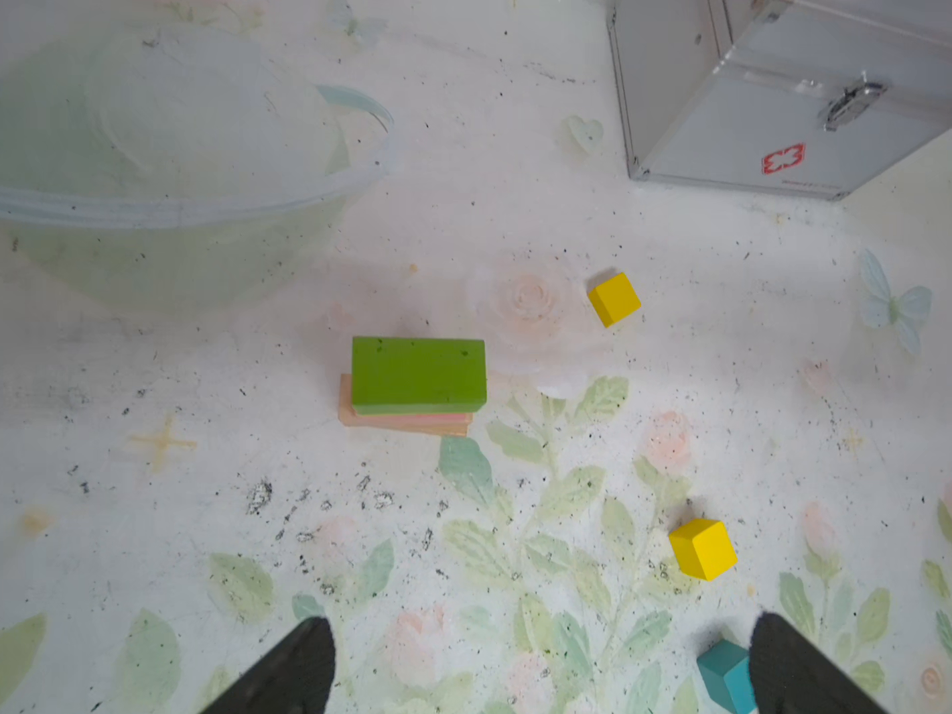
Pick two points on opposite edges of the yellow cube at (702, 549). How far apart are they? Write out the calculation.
Actual size ≈ 3.9 cm
Edges: (677, 560), (728, 539)
Size in pixels = √((728 − 677)² + (560 − 539)²) = 55 px
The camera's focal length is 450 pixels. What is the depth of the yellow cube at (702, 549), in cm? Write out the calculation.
Depth = focal length × actual size ÷ size in pixels = 450 × 3.9 ÷ 55 = 31.9 cm
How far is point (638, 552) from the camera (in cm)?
33.7
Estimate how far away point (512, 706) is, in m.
0.291
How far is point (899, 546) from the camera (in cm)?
41.6
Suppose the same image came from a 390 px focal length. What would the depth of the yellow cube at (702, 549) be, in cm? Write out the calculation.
Depth = focal length × actual size ÷ size in pixels = 390 × 3.9 ÷ 55 = 27.7 cm
